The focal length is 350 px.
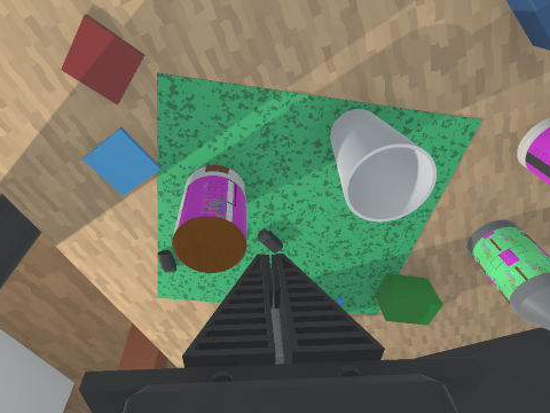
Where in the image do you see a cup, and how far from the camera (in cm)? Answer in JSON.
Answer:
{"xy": [382, 173], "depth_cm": 37.7}

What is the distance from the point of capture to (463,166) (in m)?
0.446

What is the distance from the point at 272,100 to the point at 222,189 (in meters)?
0.109

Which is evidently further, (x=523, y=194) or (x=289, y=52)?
(x=523, y=194)

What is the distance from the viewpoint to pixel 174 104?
0.369 metres

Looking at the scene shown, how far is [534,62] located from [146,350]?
168.3cm

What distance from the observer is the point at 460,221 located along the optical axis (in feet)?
1.629

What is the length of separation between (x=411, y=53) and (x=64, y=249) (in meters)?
0.490

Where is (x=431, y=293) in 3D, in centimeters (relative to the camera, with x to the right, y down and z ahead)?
(22.5, 12.5, 52.7)

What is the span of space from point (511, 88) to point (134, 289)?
21.50 inches

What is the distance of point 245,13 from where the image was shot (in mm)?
328

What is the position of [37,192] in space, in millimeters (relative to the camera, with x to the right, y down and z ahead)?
(-293, -18, 415)

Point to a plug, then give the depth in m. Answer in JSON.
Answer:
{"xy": [269, 241], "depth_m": 0.466}

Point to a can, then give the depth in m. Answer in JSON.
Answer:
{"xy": [211, 220], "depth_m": 0.325}

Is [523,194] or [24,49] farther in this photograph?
[523,194]

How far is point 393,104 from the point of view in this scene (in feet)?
1.288

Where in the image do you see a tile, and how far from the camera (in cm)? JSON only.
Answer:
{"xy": [102, 60], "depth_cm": 33.3}

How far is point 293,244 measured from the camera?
495 mm

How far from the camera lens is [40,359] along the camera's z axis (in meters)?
1.871

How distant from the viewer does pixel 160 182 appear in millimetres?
421

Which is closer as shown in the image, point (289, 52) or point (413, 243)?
point (289, 52)
